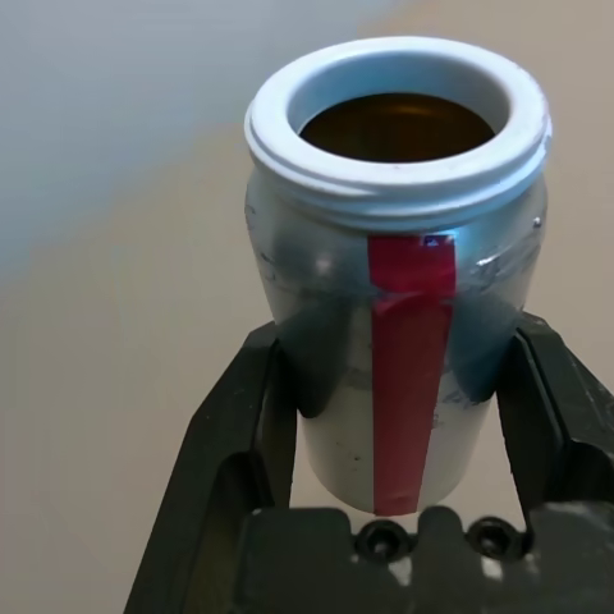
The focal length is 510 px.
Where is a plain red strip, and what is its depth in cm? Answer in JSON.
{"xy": [412, 269], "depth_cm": 6.8}
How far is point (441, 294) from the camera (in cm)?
7.0
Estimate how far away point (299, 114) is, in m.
0.079
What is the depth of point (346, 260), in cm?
6.8
